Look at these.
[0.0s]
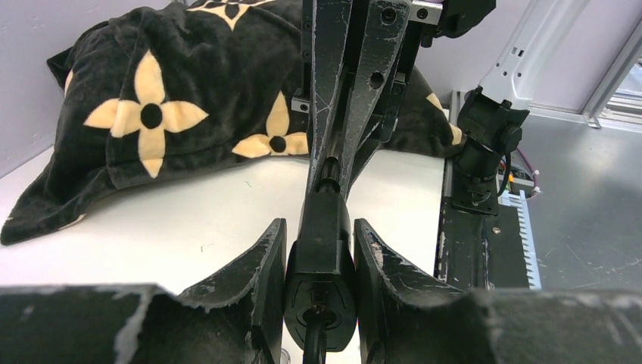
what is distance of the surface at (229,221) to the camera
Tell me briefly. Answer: The depth at the surface at (229,221) is 48.4 centimeters.
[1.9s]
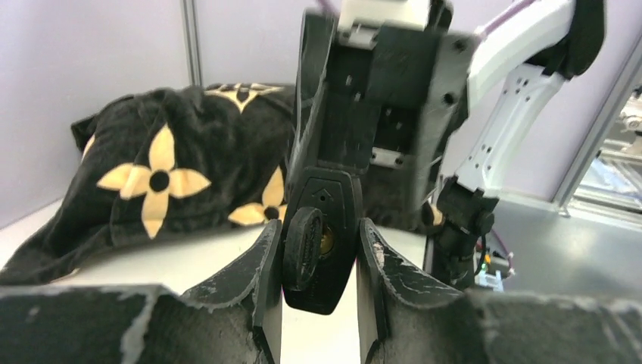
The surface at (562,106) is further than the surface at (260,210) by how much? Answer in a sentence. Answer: From the camera, the surface at (562,106) is more distant than the surface at (260,210) by 10.5 centimeters.
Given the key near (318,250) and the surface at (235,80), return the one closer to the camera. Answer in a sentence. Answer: Depth-wise, of the key near (318,250) and the surface at (235,80), the nearer is the key near (318,250).
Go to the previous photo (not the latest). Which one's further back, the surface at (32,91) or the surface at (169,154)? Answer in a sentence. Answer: Between the surface at (32,91) and the surface at (169,154), the one lying at greater depth is the surface at (32,91).
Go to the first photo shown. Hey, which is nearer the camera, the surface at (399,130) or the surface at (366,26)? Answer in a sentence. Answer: Weighing the surface at (399,130) against the surface at (366,26) for camera distance, the nearer is the surface at (366,26).
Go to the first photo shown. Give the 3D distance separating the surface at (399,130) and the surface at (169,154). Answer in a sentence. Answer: The direct distance between the surface at (399,130) and the surface at (169,154) works out to 38.7 centimeters.
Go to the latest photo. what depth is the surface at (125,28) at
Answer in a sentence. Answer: The distance from the camera to the surface at (125,28) is 72.5 centimeters.
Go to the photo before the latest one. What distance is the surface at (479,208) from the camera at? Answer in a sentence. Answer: The distance between the lens and the surface at (479,208) is 50.6 centimeters.
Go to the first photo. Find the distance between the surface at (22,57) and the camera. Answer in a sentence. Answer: Seen from the camera, the surface at (22,57) lies at a depth of 56.1 centimeters.
